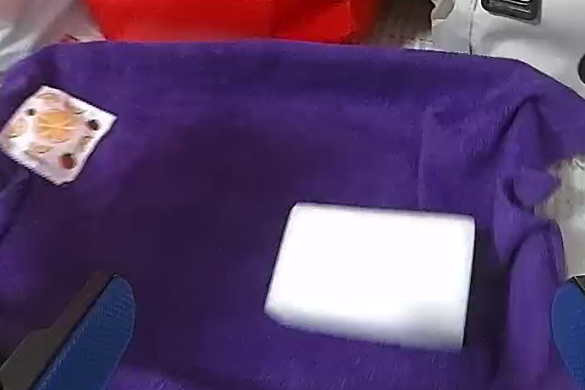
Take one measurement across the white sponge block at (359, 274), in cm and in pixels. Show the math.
True span: about 7.9 cm
Edges: (274, 266), (470, 285)
Apparent span = sqrt((470 - 274)^2 + (285 - 266)^2) = 197 px
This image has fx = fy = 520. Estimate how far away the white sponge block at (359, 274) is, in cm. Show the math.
Depth = focal length * true span / apparent span = 520 * 7.9 / 197 = 20.9 cm
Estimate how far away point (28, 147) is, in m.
0.293
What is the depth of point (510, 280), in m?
0.207
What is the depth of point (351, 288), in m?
0.196
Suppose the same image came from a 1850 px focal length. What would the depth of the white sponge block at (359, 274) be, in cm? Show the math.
Depth = focal length * true span / apparent span = 1850 * 7.9 / 197 = 74.2 cm
